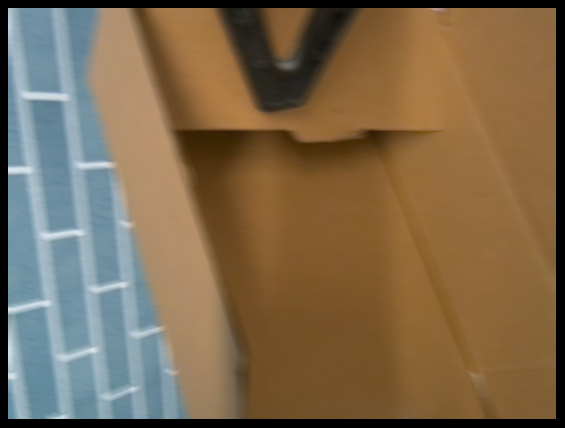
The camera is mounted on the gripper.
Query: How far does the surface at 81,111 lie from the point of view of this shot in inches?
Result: That's 15.2 inches.
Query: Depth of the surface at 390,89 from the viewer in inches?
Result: I'd estimate 6.9 inches.
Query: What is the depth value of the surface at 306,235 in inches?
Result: 6.9 inches or so.
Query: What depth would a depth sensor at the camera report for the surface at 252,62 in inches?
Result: The surface at 252,62 sits about 4.5 inches away.
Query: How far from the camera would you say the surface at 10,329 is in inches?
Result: Estimated at 13.8 inches.
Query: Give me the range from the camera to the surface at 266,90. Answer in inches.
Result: I'd estimate 4.8 inches.
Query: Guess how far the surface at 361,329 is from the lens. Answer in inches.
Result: The camera is 7.1 inches from the surface at 361,329.
